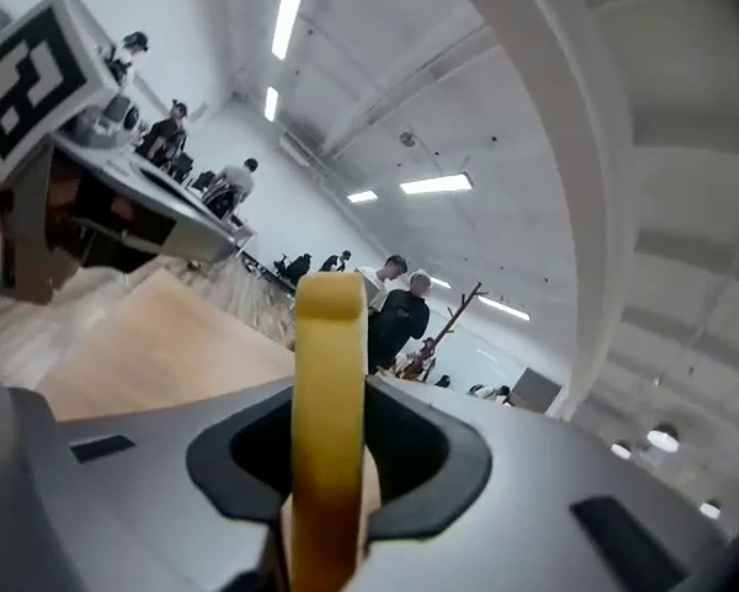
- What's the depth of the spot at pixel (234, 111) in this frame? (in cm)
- It's 383.9 cm away.
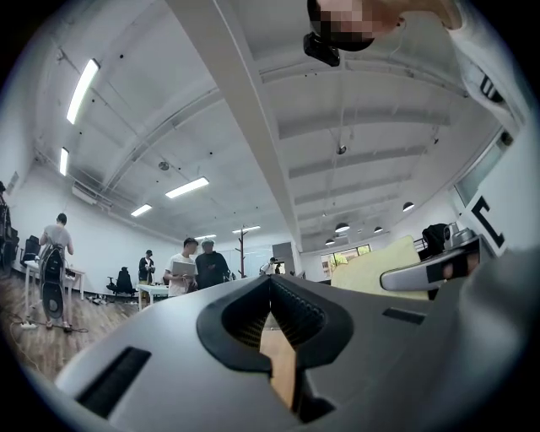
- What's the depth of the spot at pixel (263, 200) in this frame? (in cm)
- It's 491.9 cm away.
